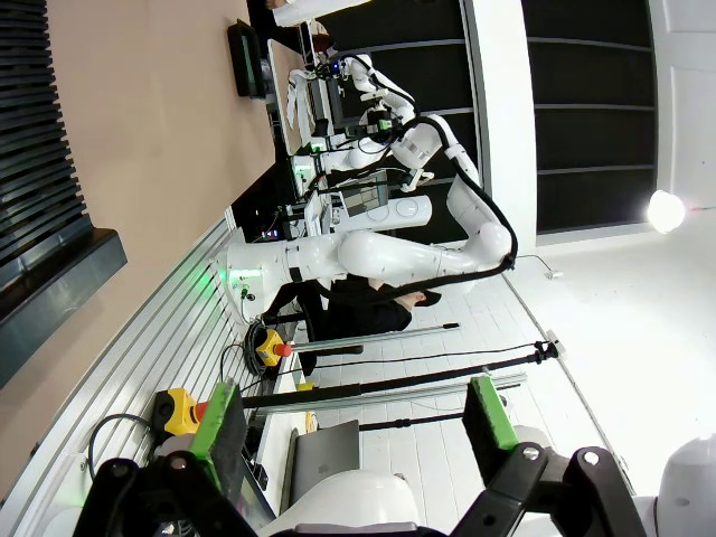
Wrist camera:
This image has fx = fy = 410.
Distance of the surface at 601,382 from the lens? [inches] About 117.1 inches
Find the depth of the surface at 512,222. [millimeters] About 4954 millimeters
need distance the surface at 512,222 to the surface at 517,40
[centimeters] About 229.1 centimeters
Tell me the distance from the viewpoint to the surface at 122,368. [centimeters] About 51.3 centimeters
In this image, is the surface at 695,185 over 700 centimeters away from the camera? No
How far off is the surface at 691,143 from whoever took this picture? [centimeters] About 384.3 centimeters
